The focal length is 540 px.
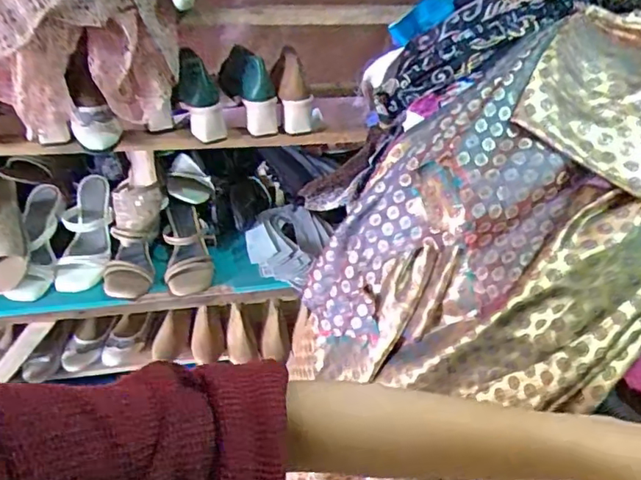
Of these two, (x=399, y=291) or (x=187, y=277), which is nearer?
(x=399, y=291)

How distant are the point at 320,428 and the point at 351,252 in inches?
16.06

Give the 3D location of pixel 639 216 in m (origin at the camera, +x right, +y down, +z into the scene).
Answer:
(0.341, -0.026, 0.584)

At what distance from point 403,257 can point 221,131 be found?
0.39m

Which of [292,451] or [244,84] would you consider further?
[244,84]

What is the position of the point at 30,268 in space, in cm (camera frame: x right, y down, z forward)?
(-51.0, 5.1, 95.9)

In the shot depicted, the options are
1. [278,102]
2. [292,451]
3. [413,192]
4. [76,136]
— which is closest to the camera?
[292,451]

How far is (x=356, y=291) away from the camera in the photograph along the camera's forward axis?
74.7cm

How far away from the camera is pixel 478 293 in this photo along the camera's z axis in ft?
2.17

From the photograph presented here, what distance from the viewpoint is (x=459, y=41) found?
2.400ft

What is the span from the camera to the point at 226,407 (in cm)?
35.6

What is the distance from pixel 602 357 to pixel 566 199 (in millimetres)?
180

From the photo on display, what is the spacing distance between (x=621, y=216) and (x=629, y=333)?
0.12 metres

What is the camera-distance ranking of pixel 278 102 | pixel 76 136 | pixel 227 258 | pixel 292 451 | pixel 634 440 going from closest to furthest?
pixel 634 440
pixel 292 451
pixel 76 136
pixel 278 102
pixel 227 258

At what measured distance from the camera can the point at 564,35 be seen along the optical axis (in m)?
0.68

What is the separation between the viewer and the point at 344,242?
0.76 m

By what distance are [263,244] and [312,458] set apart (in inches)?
26.83

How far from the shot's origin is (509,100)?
0.66 m

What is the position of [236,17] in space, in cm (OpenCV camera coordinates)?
(-12.5, -33.2, 81.0)

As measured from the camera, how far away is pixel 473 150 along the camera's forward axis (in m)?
0.65

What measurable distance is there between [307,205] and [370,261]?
15.8cm

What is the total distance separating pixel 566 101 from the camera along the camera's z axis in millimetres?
639

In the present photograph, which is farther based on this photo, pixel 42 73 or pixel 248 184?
pixel 248 184
